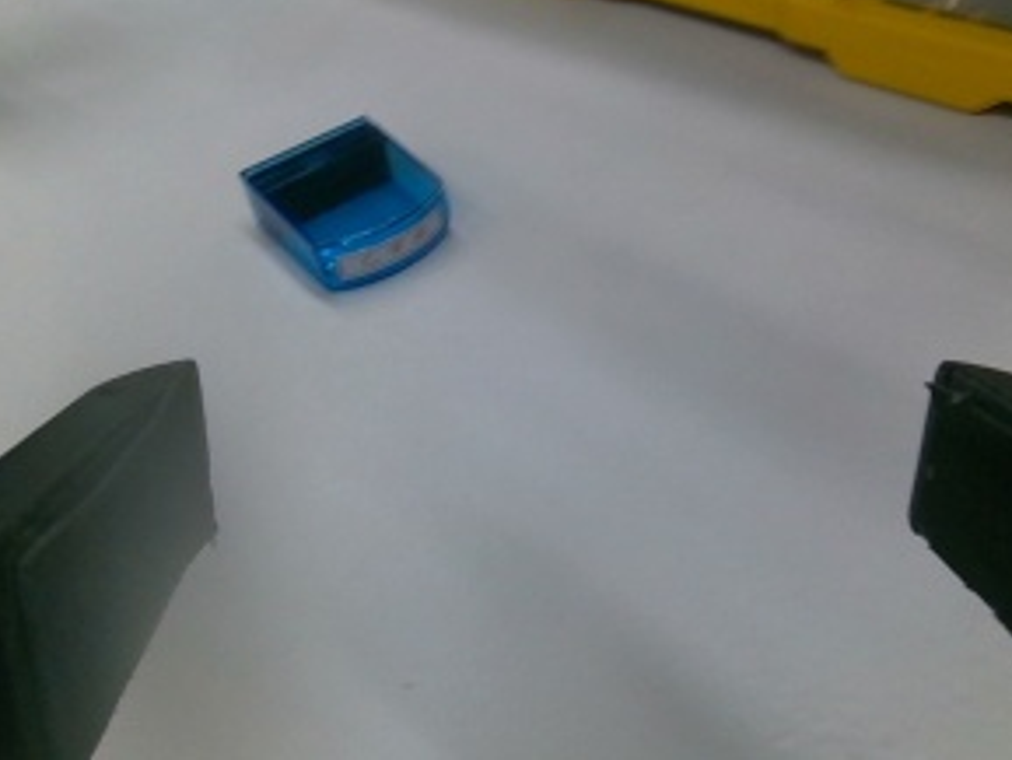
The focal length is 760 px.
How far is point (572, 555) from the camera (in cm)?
16.8
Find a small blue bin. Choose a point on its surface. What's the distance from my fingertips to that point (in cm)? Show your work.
Where the fingertips would meet: at (549, 383), depth: about 11.2 cm
Small blue bin: at (348, 204), depth: about 26.3 cm
Forward = object depth - fingertip depth = 26.3 - 11.2 = 15.1 cm
Right of the fingertips: about -5.7 cm
Down from the fingertips: about -5.3 cm
Total distance = sqrt(forward^2 + right^2 + down^2) = sqrt(15.1^2 + (-5.7)^2 + (-5.3)^2) = 17.0 cm
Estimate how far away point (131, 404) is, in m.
0.080
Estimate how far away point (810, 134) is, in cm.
26.8
